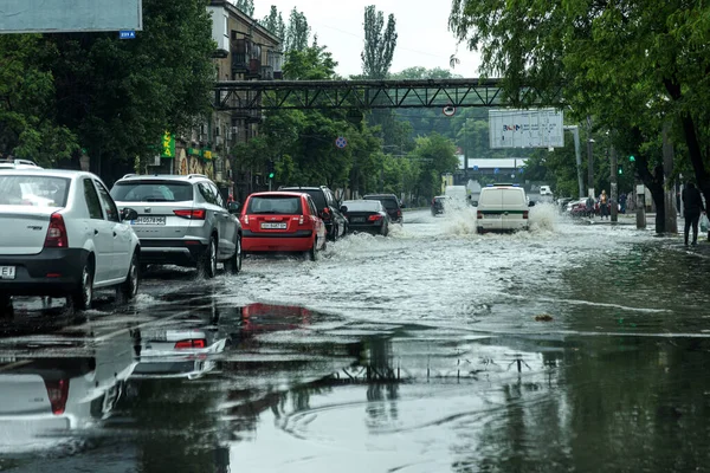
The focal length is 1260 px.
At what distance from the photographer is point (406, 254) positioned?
30406mm

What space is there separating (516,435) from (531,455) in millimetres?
512

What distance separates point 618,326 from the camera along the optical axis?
12.7 metres

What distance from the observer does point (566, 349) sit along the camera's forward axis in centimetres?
1051

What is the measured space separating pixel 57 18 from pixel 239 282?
13324 mm

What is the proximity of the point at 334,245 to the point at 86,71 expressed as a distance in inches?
410

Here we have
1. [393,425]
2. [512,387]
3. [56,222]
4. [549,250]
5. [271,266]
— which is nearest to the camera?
[393,425]

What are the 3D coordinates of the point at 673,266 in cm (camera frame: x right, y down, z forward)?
(626, 59, 2467)

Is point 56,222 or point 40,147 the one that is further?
point 40,147

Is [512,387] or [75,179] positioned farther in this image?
[75,179]

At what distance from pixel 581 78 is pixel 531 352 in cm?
1807

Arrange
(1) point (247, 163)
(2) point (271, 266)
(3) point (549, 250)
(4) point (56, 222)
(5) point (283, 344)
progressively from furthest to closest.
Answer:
1. (1) point (247, 163)
2. (3) point (549, 250)
3. (2) point (271, 266)
4. (4) point (56, 222)
5. (5) point (283, 344)

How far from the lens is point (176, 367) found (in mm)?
9391

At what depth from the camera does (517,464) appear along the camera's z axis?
19.0ft

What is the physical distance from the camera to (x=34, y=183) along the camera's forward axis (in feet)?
46.3

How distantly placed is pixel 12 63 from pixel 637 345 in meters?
26.7

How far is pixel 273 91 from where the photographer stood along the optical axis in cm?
7988

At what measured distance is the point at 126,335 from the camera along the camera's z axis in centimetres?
1194

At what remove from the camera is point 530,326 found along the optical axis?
12.6m

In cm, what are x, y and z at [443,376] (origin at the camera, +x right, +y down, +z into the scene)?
(61, 98, 875)

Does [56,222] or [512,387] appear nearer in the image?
[512,387]

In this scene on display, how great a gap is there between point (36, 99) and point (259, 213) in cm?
1242

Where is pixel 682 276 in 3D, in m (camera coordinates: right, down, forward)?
(5.63, 0.68, 21.62)
